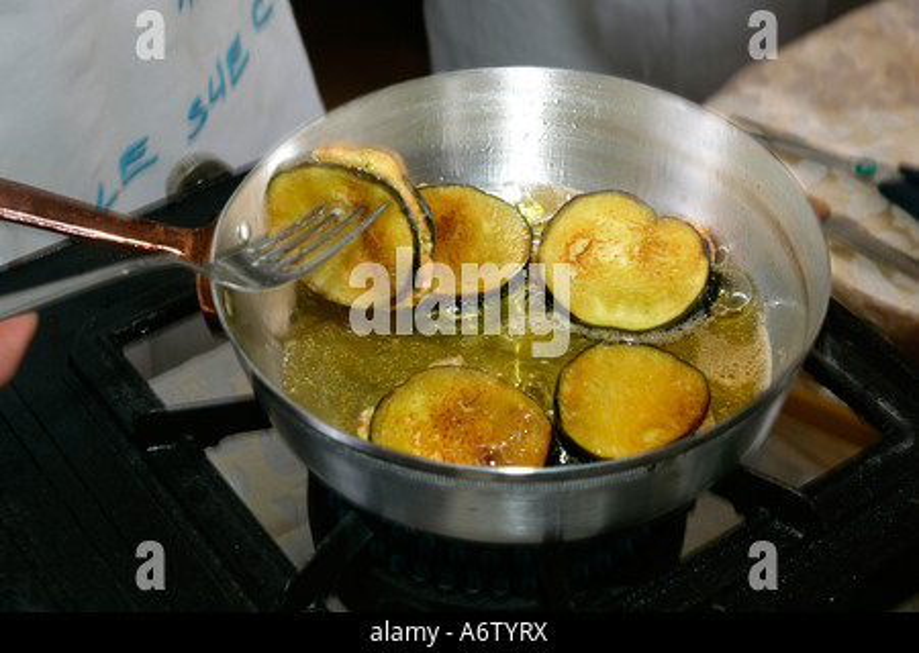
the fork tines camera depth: 0.62 metres
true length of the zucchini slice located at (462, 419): 0.07 metres
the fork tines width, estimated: 0.02 metres
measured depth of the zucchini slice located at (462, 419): 0.58 metres
